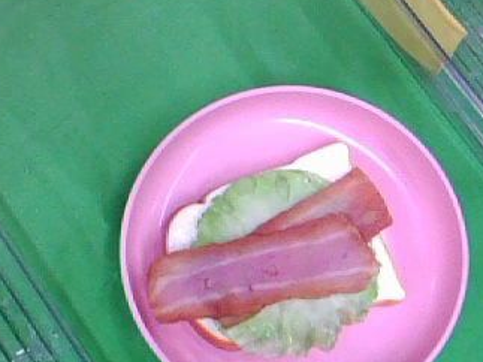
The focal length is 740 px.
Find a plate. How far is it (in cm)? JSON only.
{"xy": [254, 130], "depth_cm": 46.5}
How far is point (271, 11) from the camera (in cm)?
49.6
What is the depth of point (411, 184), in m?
0.47
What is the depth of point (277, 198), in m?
0.44
